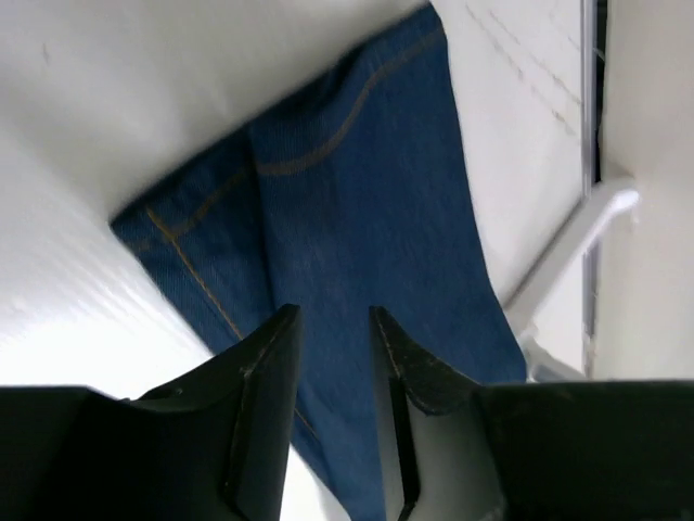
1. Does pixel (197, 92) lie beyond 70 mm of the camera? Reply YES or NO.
YES
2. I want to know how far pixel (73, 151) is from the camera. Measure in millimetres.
126 mm
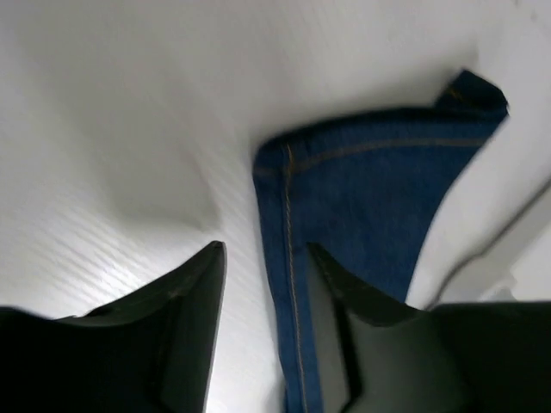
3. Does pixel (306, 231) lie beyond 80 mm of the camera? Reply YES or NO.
YES
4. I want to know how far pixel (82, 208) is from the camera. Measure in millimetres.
126 mm
